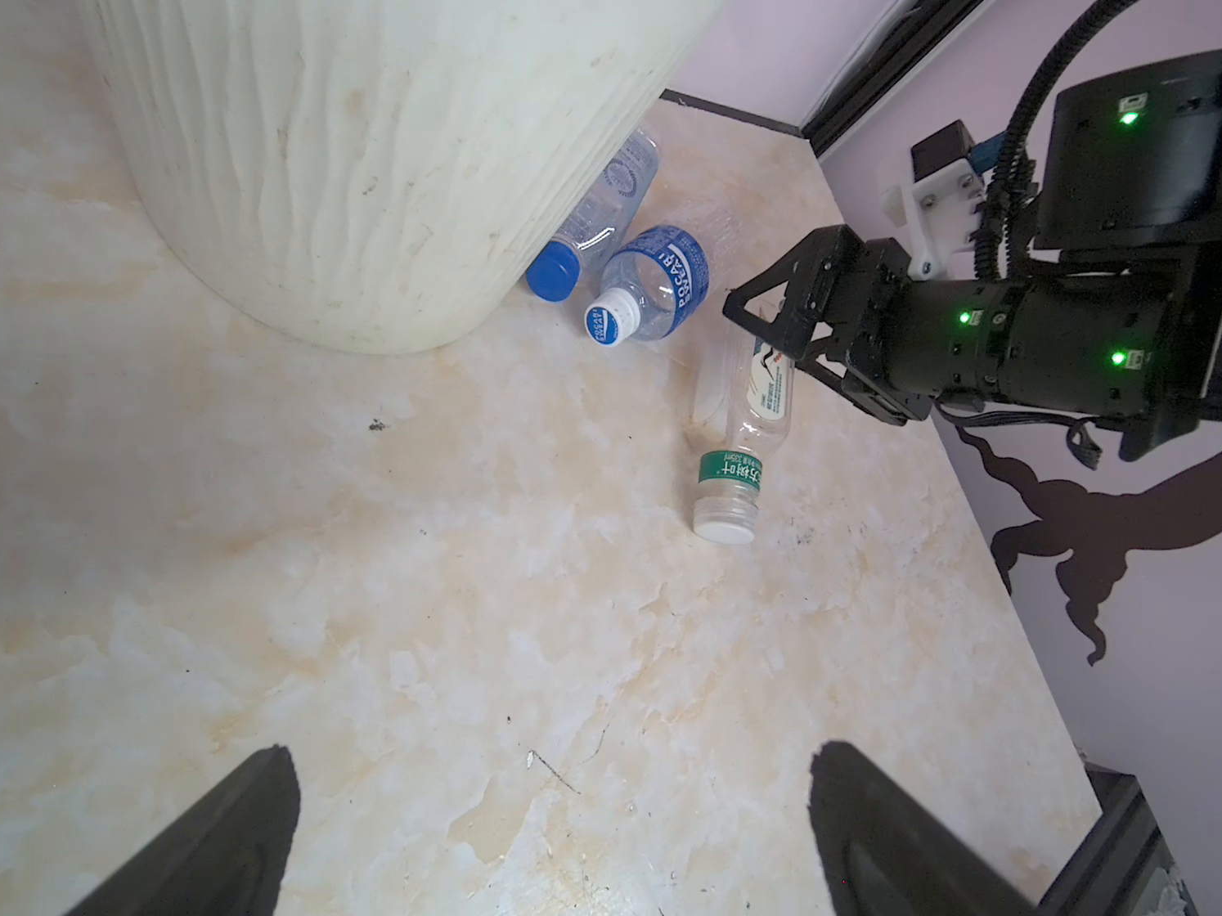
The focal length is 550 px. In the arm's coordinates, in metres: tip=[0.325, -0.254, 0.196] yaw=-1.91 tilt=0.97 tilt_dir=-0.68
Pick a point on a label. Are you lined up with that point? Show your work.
Label: pixel (728, 464)
Where the gripper would land if lowered vertically: (360, 751)
Error right in the picture ≈ 0.209 m
Error up in the picture ≈ 0.158 m
Picture right, in the arm's axes = (cos(yaw), sin(yaw)) = (cos(-1.91), sin(-1.91)) = (-0.333, -0.943)
Picture up, in the arm's axes = (-sin(yaw), cos(yaw)) = (0.943, -0.333)
Move = error right × picture right + error up × picture up = 0.209 × (-0.333, -0.943) + 0.158 × (0.943, -0.333) = (0.079, -0.250) m
Target = tip + move = (0.325, -0.254) + (0.079, -0.250) = (0.404, -0.504) m
Distance to move = √(0.079² + (-0.250)²) = 0.262 m
Lined up (within 0.02 m)? 0.262 ≥ 0.02, so no
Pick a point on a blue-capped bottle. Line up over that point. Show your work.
Blue-capped bottle: pixel (586, 240)
Where the gripper would land if lowered vertically: (360, 751)
Error right in the picture ≈ 0.095 m
Error up in the picture ≈ 0.277 m
Picture right, in the arm's axes = (cos(yaw), sin(yaw)) = (cos(-1.91), sin(-1.91)) = (-0.333, -0.943)
Picture up, in the arm's axes = (-sin(yaw), cos(yaw)) = (0.943, -0.333)
Move = error right × picture right + error up × picture up = 0.095 × (-0.333, -0.943) + 0.277 × (0.943, -0.333) = (0.230, -0.182) m
Target = tip + move = (0.325, -0.254) + (0.230, -0.182) = (0.555, -0.436) m
Distance to move = √(0.230² + (-0.182)²) = 0.293 m
Lined up before the move (within 0.02 m)? 0.293 ≥ 0.02, so no
